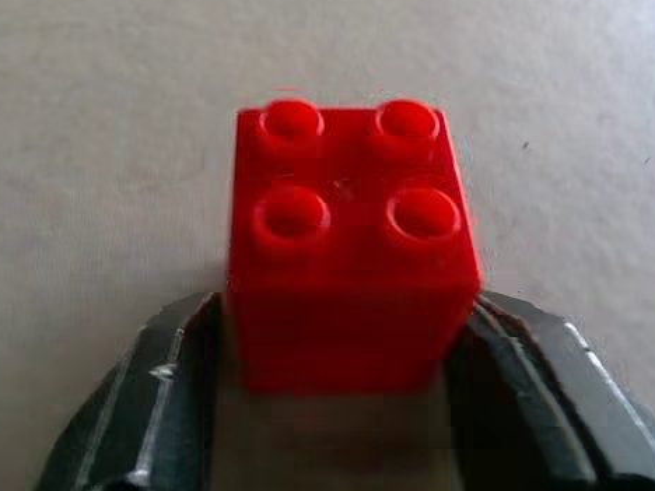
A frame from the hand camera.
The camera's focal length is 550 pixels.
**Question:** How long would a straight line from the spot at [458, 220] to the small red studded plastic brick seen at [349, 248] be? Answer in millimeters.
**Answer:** That's roughly 15 mm.

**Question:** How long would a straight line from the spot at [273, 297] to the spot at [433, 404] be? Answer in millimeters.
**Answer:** That's roughly 39 mm.

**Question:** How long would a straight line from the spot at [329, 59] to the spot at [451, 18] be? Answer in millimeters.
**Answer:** That's roughly 42 mm.

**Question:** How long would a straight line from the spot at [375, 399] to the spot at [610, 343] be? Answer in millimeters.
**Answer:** That's roughly 47 mm.

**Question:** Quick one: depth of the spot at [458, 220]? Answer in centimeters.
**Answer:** Estimated at 7.4 cm.

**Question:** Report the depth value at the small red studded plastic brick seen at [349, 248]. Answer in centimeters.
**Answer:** Its depth is about 7.4 cm.

